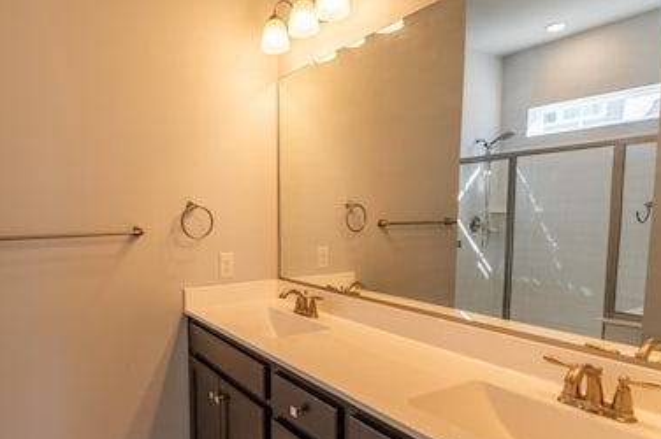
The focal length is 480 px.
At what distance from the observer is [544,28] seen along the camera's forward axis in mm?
1516

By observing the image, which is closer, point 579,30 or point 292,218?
point 579,30

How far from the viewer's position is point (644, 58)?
4.30 feet

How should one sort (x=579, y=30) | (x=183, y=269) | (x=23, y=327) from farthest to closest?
(x=183, y=269) > (x=23, y=327) > (x=579, y=30)

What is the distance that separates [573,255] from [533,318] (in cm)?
21

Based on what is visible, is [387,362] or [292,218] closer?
[387,362]

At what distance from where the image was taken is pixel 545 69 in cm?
150

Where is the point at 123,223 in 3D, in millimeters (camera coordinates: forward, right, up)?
(1967, -900, -20)

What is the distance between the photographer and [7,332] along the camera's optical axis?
1.69 m

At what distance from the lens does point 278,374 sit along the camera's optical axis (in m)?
1.54

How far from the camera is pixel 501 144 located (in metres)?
1.62

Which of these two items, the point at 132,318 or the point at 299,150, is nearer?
the point at 132,318

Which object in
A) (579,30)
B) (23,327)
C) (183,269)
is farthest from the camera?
(183,269)

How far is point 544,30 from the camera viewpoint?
1.52 meters

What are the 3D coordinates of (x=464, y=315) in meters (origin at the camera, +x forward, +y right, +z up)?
(1.65, 0.42, -0.32)

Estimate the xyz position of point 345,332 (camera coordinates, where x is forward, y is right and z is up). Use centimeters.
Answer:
(191, 4, -45)

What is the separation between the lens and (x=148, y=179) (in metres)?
2.04

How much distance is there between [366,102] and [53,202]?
4.42 feet

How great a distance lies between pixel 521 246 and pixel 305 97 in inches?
48.3

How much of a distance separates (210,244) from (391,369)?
1109 millimetres

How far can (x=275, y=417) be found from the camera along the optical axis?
5.12 ft

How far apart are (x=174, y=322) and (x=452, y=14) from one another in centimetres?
164

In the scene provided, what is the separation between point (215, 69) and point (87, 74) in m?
0.58
